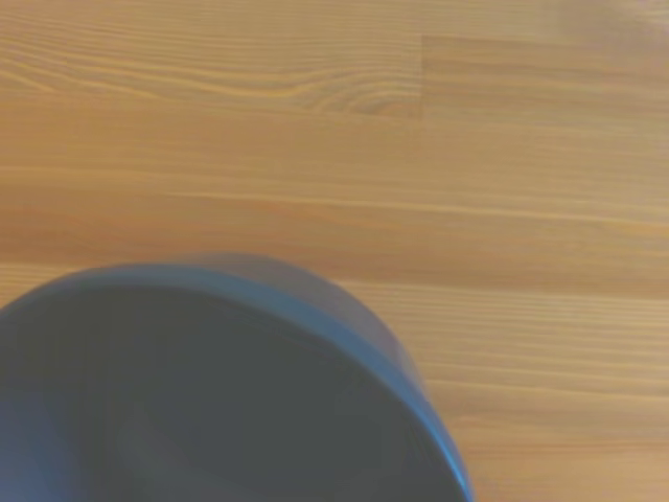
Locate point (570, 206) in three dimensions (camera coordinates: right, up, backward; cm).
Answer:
(10.4, 2.1, -28.3)

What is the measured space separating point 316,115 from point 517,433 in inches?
6.35

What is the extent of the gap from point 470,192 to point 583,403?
3.87 inches

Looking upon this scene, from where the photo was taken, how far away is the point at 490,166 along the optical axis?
0.288 meters

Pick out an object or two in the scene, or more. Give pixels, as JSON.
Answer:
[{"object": "bowl", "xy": [208, 398]}]

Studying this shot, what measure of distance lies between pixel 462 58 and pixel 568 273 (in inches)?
4.39

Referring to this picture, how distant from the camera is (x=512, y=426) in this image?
0.839 ft

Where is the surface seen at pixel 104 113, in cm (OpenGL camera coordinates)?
(-10.3, 6.4, -29.2)

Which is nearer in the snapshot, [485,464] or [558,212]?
[485,464]

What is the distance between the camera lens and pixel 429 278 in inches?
10.73

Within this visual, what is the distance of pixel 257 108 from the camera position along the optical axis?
0.965ft

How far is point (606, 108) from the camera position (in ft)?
0.975

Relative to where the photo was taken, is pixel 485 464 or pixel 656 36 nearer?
pixel 485 464

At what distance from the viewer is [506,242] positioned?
0.278 m

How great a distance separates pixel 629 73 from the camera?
11.88 inches

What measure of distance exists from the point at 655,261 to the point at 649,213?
22 millimetres

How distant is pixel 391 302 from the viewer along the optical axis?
26.9 centimetres
